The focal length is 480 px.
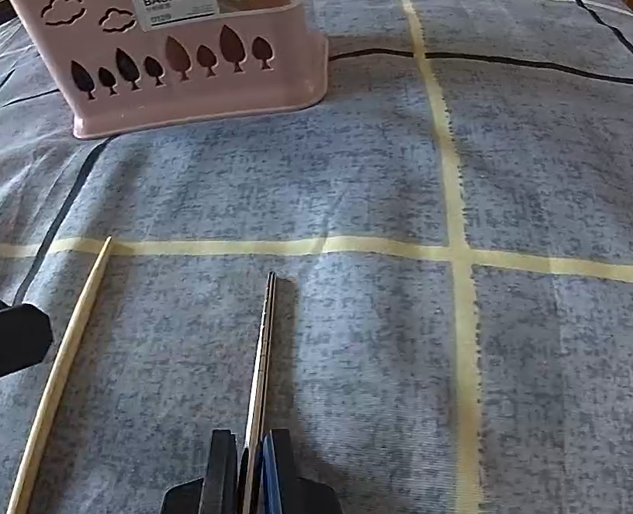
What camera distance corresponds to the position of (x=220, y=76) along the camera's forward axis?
0.736ft

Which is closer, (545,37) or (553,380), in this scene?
(553,380)

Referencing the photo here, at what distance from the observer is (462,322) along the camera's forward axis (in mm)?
139

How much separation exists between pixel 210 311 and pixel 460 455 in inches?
3.54

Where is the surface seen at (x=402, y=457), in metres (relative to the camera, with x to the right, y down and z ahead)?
(0.024, 0.051, 0.115)

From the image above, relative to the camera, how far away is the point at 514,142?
193 mm

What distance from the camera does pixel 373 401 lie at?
0.413 ft

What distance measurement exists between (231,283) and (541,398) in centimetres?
10.6

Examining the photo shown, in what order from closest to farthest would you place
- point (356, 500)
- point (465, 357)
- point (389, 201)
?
point (356, 500) → point (465, 357) → point (389, 201)

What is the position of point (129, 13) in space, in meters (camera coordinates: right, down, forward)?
(-0.083, -0.120, 0.194)

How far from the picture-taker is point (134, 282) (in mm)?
166

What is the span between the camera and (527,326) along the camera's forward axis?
136 mm

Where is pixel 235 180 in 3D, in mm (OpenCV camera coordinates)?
(-33, -32, 196)

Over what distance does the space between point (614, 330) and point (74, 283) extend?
19.4cm

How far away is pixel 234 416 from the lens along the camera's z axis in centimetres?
12.8

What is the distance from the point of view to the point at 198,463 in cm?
12.0

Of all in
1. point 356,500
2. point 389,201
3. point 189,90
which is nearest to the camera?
point 356,500

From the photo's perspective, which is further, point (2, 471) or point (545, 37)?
point (545, 37)

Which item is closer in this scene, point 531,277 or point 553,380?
point 553,380

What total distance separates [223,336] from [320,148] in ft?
0.319

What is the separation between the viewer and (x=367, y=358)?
0.135 meters

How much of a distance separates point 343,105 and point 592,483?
0.189 m
